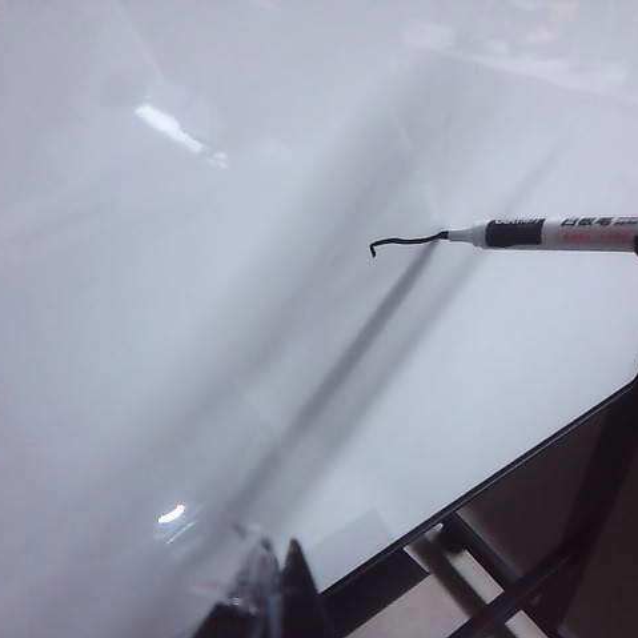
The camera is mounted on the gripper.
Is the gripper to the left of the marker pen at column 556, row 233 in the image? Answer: yes
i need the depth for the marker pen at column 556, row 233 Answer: The depth of the marker pen at column 556, row 233 is 279mm.
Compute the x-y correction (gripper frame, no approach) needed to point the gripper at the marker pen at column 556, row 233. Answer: The gripper should go 109mm to the right and 21mm down.
